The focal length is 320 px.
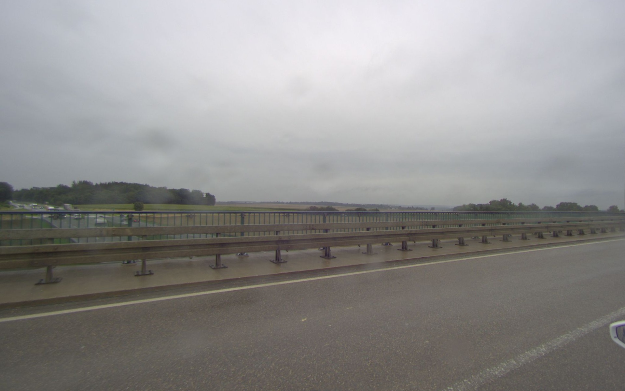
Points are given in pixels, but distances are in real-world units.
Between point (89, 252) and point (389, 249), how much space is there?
675 centimetres

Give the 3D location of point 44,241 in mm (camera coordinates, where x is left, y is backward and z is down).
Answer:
(4832, -5723, 743)

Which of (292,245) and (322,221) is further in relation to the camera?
(322,221)

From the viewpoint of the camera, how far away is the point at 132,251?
5417mm

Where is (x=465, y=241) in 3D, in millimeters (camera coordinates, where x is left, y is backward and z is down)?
(-5065, -10749, 1395)

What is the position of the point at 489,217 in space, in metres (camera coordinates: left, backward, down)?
(-6.29, -11.52, 0.67)

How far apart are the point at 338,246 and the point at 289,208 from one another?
186 centimetres

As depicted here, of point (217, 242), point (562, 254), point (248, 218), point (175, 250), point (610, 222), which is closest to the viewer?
point (175, 250)

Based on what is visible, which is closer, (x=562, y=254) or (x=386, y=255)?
(x=386, y=255)

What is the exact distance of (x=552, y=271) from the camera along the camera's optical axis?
21.8ft

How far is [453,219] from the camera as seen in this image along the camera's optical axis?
10.5 metres

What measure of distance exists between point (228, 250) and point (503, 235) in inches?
413

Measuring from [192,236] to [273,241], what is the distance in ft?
5.96

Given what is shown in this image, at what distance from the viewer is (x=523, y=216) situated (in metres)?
12.7

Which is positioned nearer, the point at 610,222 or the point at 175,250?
the point at 175,250

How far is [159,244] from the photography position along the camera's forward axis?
567 centimetres

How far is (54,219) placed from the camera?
577 cm

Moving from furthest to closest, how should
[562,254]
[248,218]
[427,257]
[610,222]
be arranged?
[610,222]
[562,254]
[427,257]
[248,218]

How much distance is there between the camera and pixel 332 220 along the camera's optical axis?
9023mm

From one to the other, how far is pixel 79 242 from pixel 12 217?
1.54m

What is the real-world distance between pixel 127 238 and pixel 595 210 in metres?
23.6

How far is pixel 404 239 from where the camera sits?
10632 mm

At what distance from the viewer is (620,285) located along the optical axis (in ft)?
18.6
